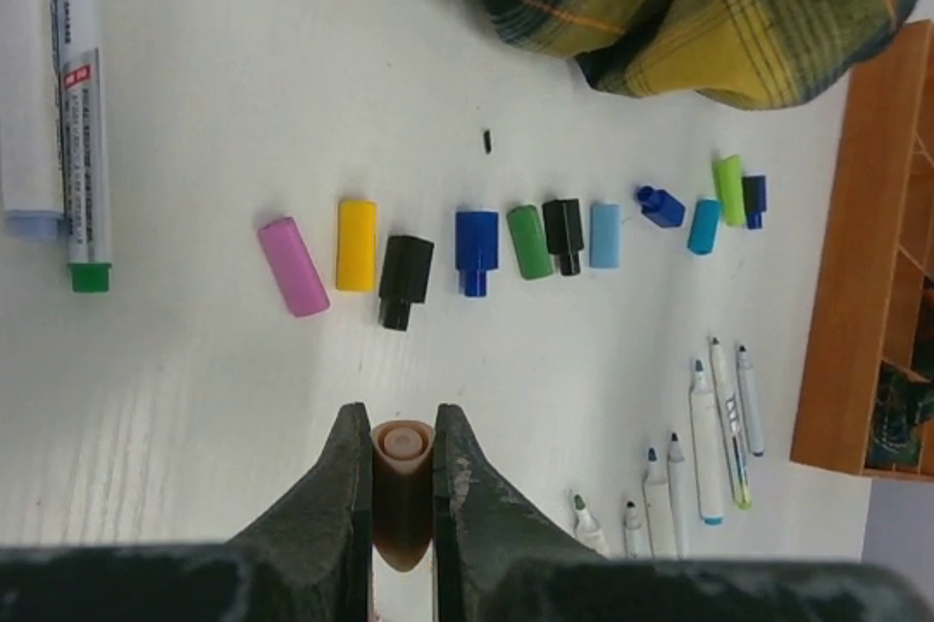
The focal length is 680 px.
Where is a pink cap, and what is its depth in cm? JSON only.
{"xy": [281, 243], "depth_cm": 20.6}
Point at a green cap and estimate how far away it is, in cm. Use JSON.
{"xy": [528, 228], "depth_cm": 28.0}
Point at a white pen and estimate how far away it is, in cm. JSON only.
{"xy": [722, 378], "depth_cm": 41.6}
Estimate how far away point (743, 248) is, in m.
0.430
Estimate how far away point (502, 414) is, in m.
0.289
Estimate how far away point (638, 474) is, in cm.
36.8
